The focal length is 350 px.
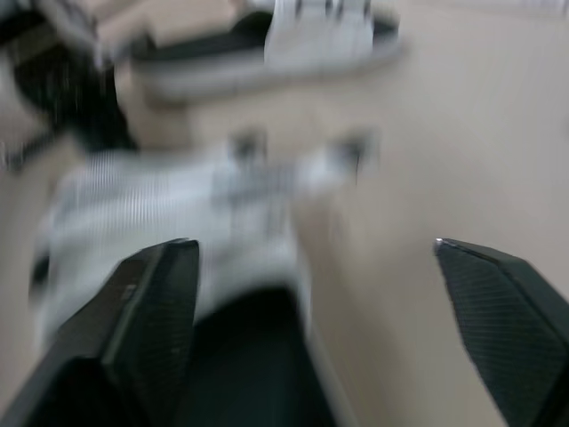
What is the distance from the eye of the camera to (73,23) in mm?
200

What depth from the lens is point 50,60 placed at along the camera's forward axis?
19.7 cm

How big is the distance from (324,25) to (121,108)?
0.187m

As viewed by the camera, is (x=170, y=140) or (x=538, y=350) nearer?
(x=538, y=350)

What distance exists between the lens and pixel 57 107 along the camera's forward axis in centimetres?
20.5

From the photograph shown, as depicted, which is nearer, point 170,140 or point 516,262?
point 516,262

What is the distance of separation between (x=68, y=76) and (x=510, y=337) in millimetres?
243

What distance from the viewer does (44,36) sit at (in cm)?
19.3

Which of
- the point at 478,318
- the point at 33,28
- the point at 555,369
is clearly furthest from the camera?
the point at 33,28

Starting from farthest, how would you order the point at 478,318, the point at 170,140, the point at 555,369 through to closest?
the point at 170,140
the point at 478,318
the point at 555,369

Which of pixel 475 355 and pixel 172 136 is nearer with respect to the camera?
pixel 475 355

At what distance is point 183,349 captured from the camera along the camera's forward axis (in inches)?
3.11

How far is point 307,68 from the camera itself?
325 millimetres

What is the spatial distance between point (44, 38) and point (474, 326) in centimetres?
24.7

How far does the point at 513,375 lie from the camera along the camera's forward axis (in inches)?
2.68

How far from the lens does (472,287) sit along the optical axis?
3.30 inches

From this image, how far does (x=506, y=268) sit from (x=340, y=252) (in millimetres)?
131

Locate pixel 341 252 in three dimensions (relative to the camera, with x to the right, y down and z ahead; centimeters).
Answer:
(3.4, 2.1, 20.3)

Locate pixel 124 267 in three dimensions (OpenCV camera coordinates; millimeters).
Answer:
(-33, 11, 72)

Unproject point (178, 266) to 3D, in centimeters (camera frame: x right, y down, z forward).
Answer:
(-2.5, 1.2, 8.2)

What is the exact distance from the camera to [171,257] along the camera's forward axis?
0.259 feet

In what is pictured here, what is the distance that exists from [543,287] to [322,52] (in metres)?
0.301

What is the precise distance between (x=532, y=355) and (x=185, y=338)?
0.072 metres
